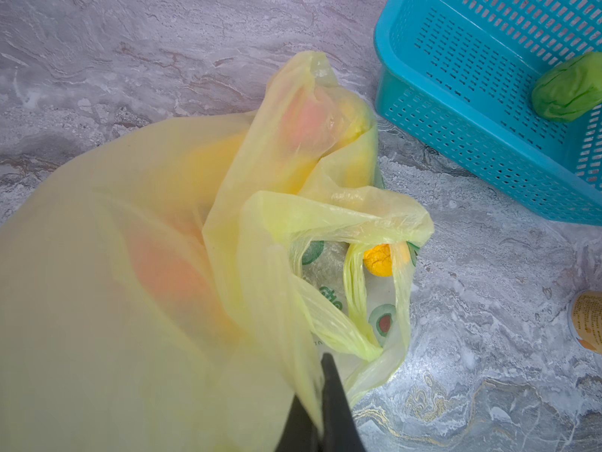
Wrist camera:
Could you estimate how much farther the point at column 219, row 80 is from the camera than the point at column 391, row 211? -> 124 millimetres
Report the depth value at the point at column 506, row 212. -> 313 millimetres
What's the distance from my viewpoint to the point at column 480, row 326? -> 292 millimetres
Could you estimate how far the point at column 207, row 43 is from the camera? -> 299 millimetres
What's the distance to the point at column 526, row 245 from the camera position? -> 311 millimetres
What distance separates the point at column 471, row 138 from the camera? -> 240 millimetres
